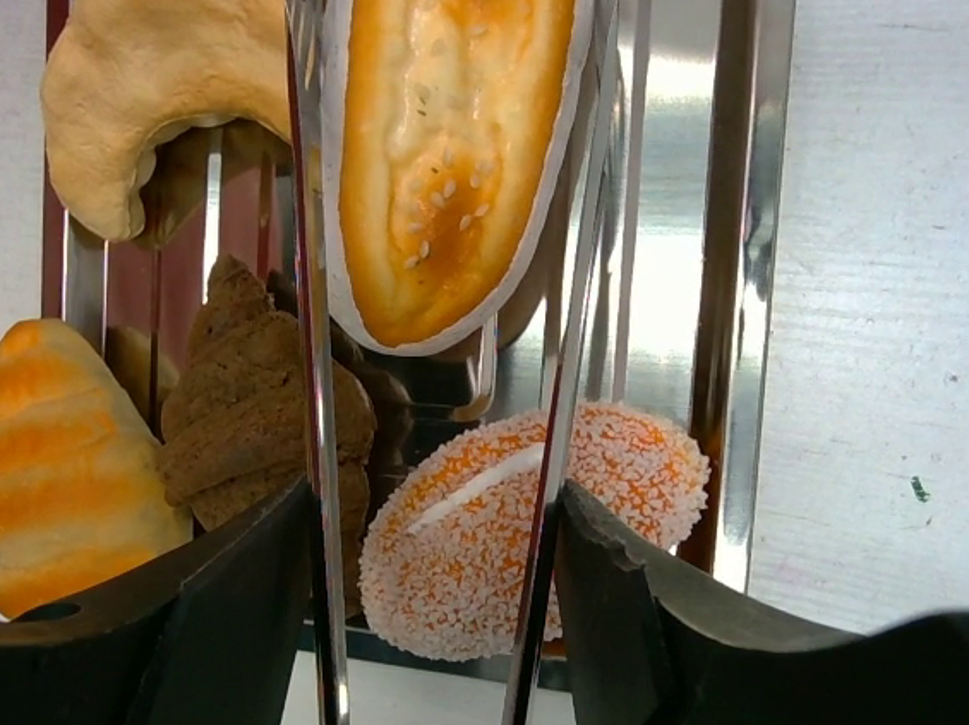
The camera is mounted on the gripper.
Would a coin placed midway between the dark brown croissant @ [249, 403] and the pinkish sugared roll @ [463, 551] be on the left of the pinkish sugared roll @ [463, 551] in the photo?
yes
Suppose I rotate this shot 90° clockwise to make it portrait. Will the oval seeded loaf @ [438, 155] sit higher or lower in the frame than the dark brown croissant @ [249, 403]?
lower
